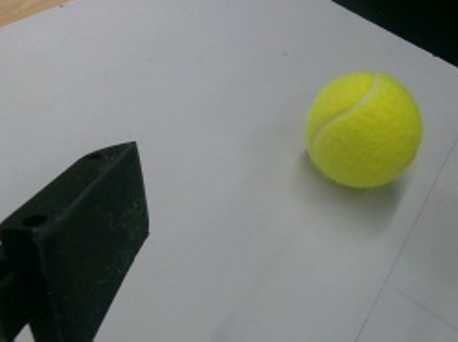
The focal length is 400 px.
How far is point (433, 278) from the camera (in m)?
0.225
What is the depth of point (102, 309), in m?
0.083
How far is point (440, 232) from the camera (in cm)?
24.6
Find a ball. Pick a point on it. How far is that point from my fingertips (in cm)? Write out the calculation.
Where the fingertips would meet: at (304, 181), depth ≈ 10.8 cm
Ball: at (366, 129), depth ≈ 20.3 cm
Ahead = object depth - fingertip depth = 20.3 - 10.8 = 9.5 cm
Right of the fingertips ≈ 3.6 cm
Down from the fingertips ≈ -3.1 cm
Straight-line distance = √(ahead² + right² + down²) = √(9.5² + 3.6² + (-3.1)²) = 10.6 cm
